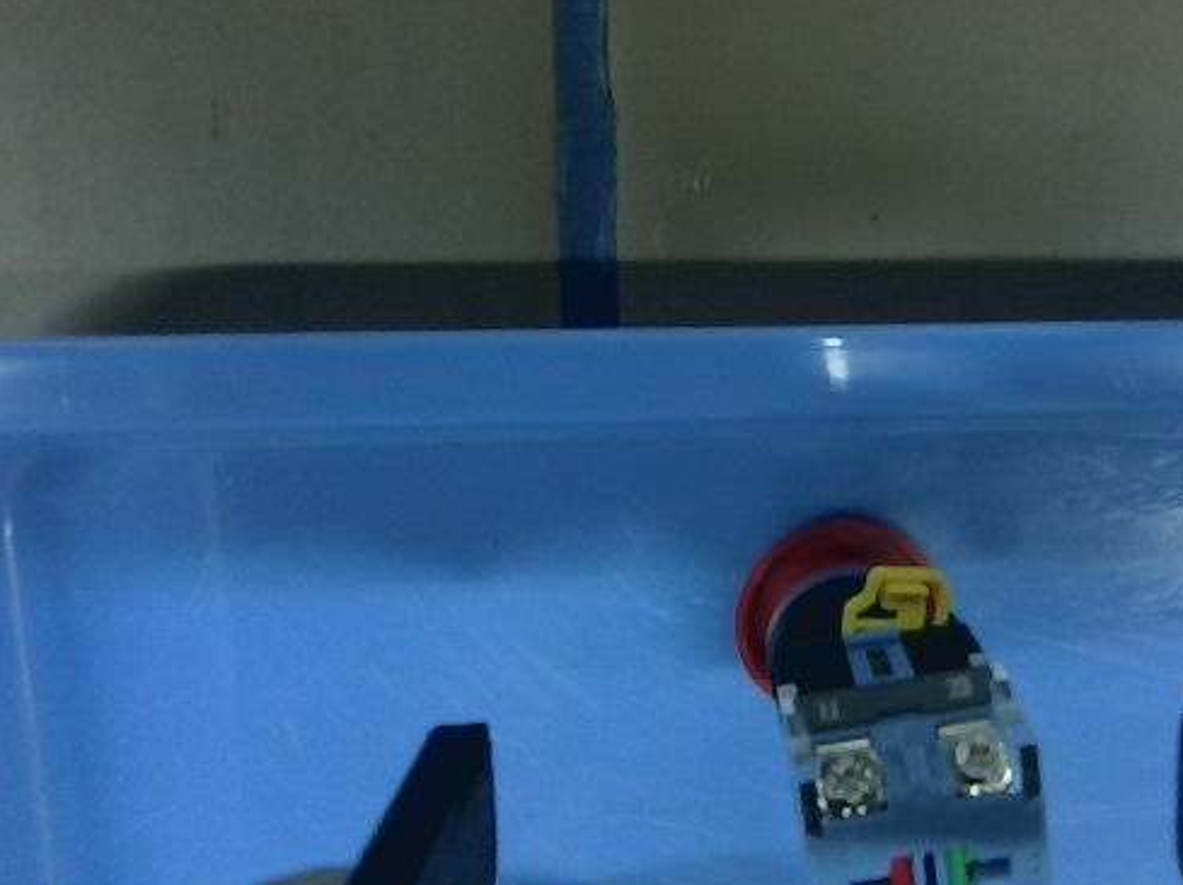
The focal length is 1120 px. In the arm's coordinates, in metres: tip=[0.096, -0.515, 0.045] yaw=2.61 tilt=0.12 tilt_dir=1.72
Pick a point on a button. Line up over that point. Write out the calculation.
Button: pixel (828, 610)
Going straight down, the gripper lands at: (826, 741)
Error right in the image ≈ 0.001 m
Error up in the image ≈ 0.016 m
Image right, in the arm's axes = (cos(yaw), sin(yaw)) = (cos(2.61), sin(2.61)) = (-0.862, 0.507)
Image up, in the arm's axes = (-sin(yaw), cos(yaw)) = (-0.507, -0.862)
Move = error right × image right + error up × image up = 0.001 × (-0.862, 0.507) + 0.016 × (-0.507, -0.862) = (-0.009, -0.013) m
Goal = tip + move = (0.096, -0.515) + (-0.009, -0.013) = (0.087, -0.528) m
Length of the move = √((-0.009)² + (-0.013)²) = 0.016 m
Already lined up (within 0.02 m)? 0.016 < 0.02, so yes
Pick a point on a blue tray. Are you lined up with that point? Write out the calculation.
Blue tray: pixel (177, 557)
Going straight down, the gripper lands at: (826, 741)
Error right in the image ≈ -0.108 m
Error up in the image ≈ 0.013 m
Image right, in the arm's axes = (cos(yaw), sin(yaw)) = (cos(2.61), sin(2.61)) = (-0.862, 0.507)
Image up, in the arm's axes = (-sin(yaw), cos(yaw)) = (-0.507, -0.862)
Move = error right × image right + error up × image up = -0.108 × (-0.862, 0.507) + 0.013 × (-0.507, -0.862) = (0.087, -0.066) m
Goal = tip + move = (0.096, -0.515) + (0.087, -0.066) = (0.183, -0.581) m
Length of the move = √(0.087² + (-0.066)²) = 0.109 m
Lined up (within 0.02 m)? 0.109 ≥ 0.02, so no
